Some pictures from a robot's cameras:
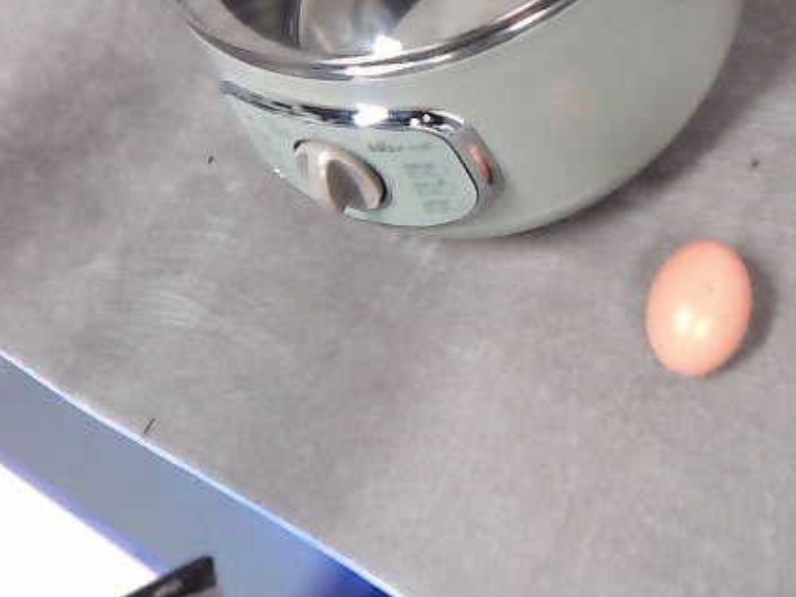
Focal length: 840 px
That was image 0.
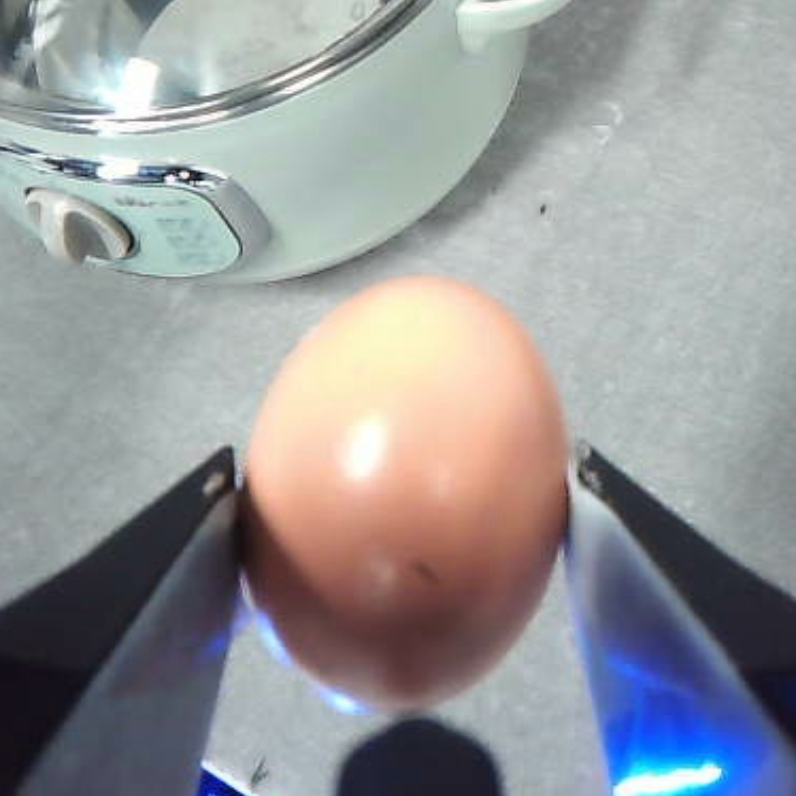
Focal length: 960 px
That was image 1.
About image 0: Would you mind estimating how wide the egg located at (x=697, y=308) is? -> It measures about 4.3 cm.
